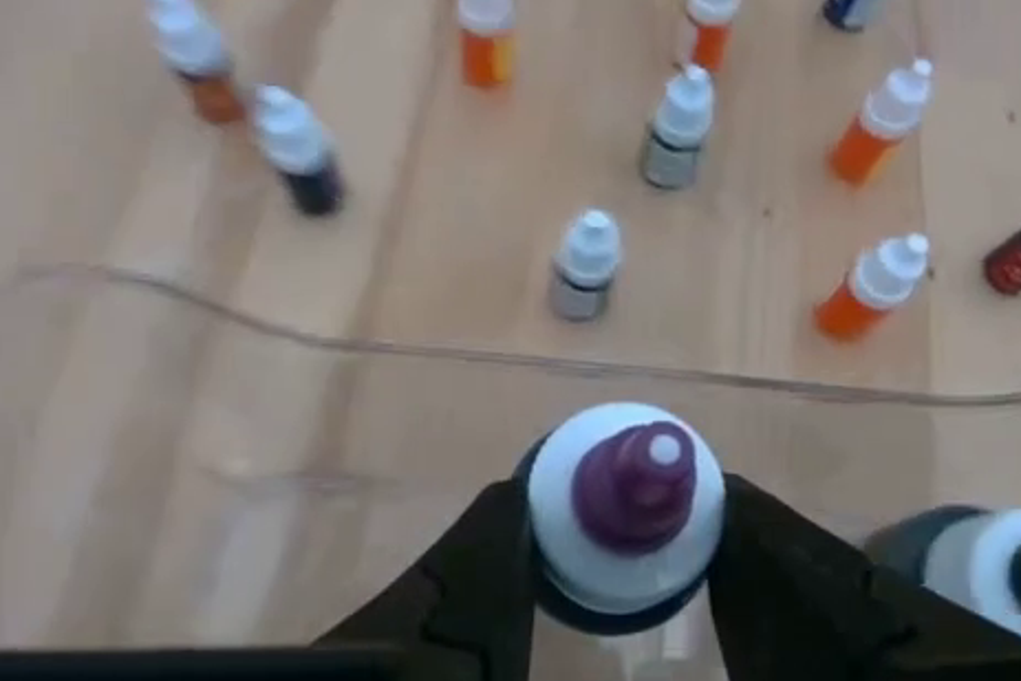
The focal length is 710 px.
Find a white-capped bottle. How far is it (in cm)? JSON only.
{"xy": [682, 124], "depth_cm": 22.7}
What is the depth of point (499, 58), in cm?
25.3
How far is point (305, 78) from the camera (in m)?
0.261
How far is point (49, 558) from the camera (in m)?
0.199
